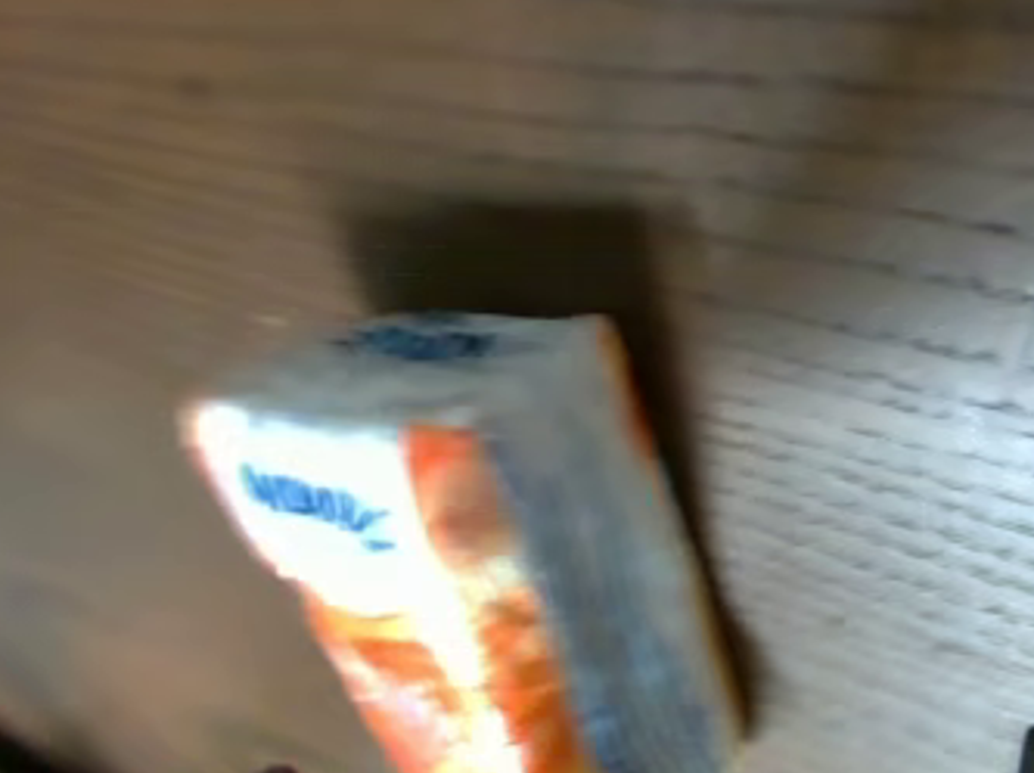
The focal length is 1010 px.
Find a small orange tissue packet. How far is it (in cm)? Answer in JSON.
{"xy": [430, 457], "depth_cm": 9.6}
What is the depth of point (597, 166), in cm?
10.2
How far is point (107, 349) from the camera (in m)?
0.19
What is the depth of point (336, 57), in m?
0.11
